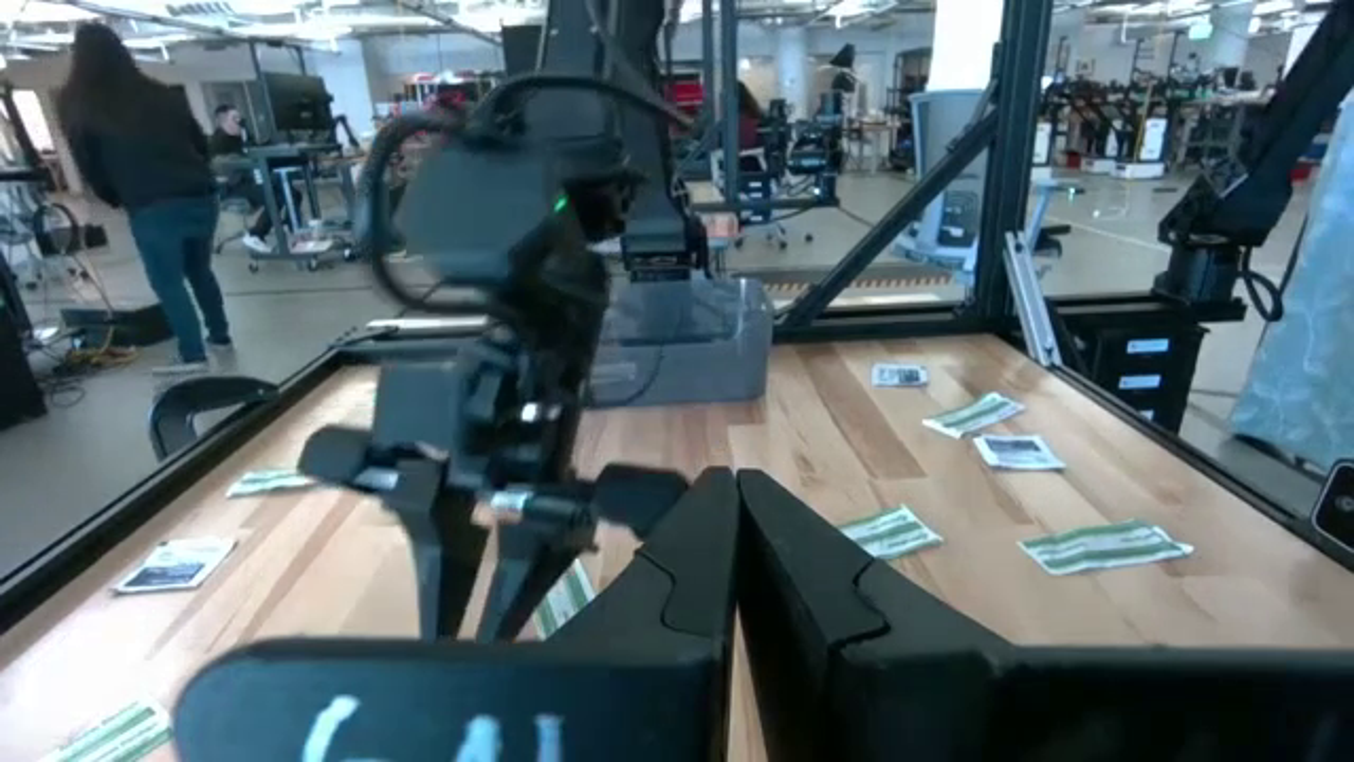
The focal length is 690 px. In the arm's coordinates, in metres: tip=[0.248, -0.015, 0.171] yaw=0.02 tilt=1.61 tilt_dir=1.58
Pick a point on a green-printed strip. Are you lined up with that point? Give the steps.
Green-printed strip: at (1135, 525)
Going straight down, the gripper lands: below the picture
Gap right in the picture ≈ 0.262 m
Gap up in the picture ≈ 0.273 m
Picture right, in the arm's axes = (cos(yaw), sin(yaw)) = (cos(0.02), sin(0.02)) = (1.000, 0.020)
Picture up, in the arm's axes = (-sin(yaw), cos(yaw)) = (-0.020, 1.000)
Move = gap right × picture right + gap up × picture up = 0.262 × (1.000, 0.020) + 0.273 × (-0.020, 1.000) = (0.257, 0.278) m
Goal = tip + move = (0.248, -0.015) + (0.257, 0.278) = (0.505, 0.263) m
Length of the move = √(0.257² + 0.278²) = 0.379 m
Lined up (within 0.02 m)? 0.379 ≥ 0.02, so no
